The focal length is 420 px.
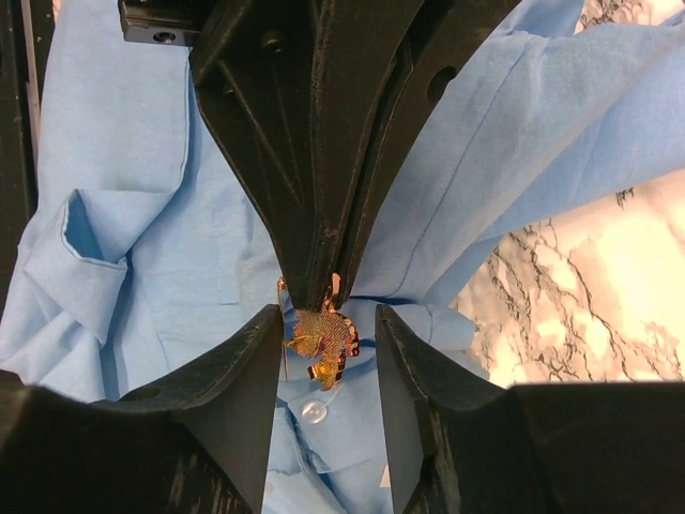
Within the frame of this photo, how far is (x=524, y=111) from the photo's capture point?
0.519 ft

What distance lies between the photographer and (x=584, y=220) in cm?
26.0

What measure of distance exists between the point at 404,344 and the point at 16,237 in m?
0.348

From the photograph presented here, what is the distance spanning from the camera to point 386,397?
112 mm

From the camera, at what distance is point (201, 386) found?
0.079 meters

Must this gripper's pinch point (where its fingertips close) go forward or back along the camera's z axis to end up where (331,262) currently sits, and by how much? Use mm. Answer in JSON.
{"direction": "back", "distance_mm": 25}

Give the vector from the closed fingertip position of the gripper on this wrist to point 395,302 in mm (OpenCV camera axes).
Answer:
(28, 0, 38)

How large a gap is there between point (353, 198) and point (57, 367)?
0.261 m

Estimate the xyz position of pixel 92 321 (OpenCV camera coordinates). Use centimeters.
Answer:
(-16.2, 4.0, 26.7)

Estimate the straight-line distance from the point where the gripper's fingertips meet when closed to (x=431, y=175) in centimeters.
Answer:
6.8

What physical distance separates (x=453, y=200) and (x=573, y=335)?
0.486 feet

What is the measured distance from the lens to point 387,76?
9.2cm

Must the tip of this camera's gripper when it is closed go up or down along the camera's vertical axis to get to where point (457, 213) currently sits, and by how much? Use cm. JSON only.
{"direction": "up", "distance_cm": 3.8}

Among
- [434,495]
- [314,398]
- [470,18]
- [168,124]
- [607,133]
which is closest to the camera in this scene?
[434,495]

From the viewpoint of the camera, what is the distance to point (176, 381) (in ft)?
0.270

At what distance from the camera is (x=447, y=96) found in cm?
16.3

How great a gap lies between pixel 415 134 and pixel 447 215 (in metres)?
0.066

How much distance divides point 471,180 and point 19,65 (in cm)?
38.3

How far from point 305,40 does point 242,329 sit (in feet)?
0.254

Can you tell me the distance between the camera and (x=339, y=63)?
8.1 centimetres

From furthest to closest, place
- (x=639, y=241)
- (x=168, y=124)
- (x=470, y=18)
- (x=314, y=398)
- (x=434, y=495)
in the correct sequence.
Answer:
(x=168, y=124), (x=639, y=241), (x=314, y=398), (x=470, y=18), (x=434, y=495)

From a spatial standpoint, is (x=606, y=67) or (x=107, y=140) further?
(x=107, y=140)

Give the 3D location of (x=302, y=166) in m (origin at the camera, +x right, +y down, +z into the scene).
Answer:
(-0.012, -0.026, 0.117)

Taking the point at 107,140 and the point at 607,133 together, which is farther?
the point at 107,140

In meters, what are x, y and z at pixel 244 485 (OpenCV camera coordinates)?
(-0.022, 0.050, 0.091)

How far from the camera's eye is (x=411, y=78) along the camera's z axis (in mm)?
94

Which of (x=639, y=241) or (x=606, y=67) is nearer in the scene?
(x=606, y=67)
